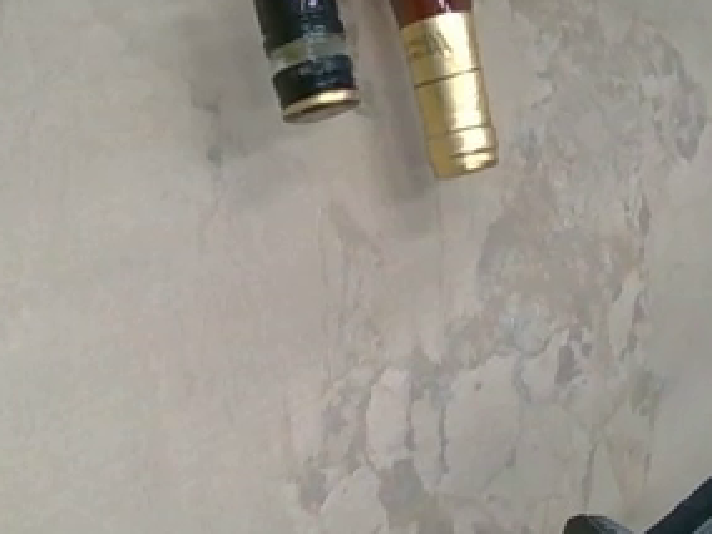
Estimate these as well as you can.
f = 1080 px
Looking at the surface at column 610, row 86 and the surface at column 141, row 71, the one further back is the surface at column 610, row 86.
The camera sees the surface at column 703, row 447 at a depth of 591 mm.
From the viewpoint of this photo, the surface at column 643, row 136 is 610 mm away.
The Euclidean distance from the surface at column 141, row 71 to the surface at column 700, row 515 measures 377 mm.
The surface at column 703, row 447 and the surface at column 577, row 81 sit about 207 mm from each other.
